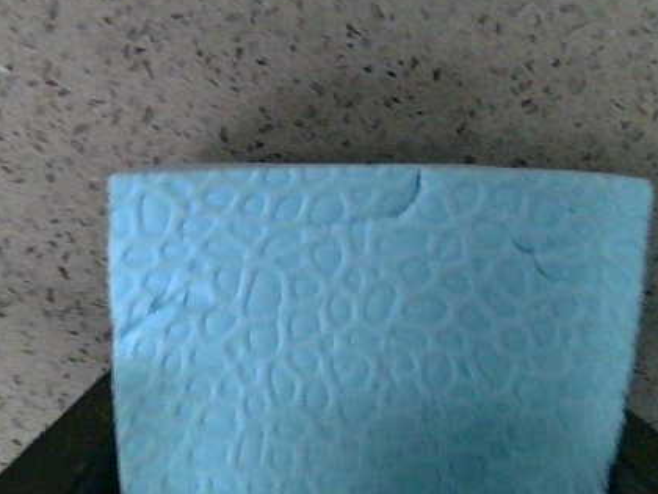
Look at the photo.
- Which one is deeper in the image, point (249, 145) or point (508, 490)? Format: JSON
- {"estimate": "point (249, 145)"}
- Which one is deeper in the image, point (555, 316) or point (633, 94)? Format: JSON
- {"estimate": "point (633, 94)"}
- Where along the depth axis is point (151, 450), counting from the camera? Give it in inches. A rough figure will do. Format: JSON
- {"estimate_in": 3}
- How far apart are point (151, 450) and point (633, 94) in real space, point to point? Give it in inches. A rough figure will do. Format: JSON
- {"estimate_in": 4}
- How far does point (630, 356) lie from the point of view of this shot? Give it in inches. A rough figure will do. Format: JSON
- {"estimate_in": 3}
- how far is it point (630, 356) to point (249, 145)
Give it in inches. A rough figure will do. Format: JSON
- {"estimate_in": 3}
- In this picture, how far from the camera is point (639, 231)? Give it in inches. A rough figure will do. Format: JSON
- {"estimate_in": 3}
